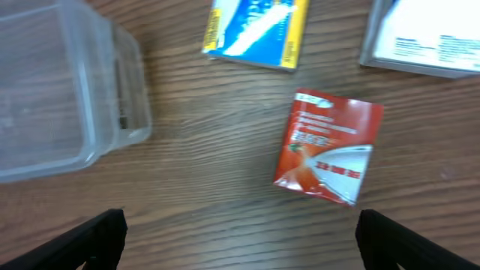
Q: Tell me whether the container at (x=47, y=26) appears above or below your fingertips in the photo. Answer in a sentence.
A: In the photo, the container at (x=47, y=26) is above the fingertips.
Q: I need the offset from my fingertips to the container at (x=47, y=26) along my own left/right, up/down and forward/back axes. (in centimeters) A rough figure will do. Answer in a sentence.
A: In the end effector's own frame, reaching the container at (x=47, y=26) takes a move of 21 cm to the left, 7 cm up and 22 cm forward.
